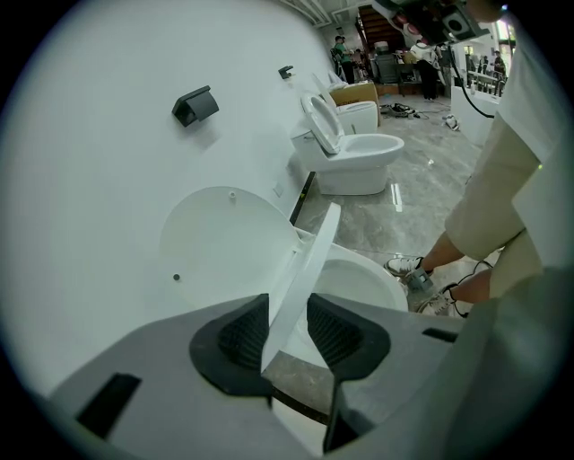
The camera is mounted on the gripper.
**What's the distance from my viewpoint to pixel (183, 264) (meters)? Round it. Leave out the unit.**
0.28

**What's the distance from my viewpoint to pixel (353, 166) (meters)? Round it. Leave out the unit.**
0.84

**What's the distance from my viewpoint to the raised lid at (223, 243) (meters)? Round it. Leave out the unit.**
0.35

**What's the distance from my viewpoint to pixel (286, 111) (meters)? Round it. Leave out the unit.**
1.01

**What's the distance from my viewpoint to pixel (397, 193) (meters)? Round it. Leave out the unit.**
0.92

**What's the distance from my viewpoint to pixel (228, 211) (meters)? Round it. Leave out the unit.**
0.35

